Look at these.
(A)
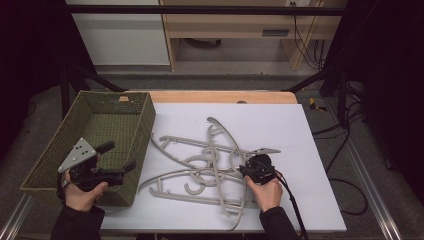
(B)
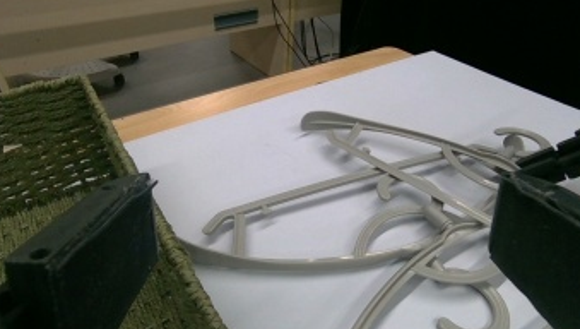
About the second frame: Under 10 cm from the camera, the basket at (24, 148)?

No

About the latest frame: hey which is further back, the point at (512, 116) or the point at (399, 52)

The point at (399, 52)

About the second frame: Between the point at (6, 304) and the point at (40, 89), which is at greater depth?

The point at (40, 89)

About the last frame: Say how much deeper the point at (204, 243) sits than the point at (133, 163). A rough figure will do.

Roughly 10 cm

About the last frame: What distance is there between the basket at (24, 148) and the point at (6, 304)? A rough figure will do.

Roughly 33 cm

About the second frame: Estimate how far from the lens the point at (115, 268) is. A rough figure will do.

Roughly 7 cm

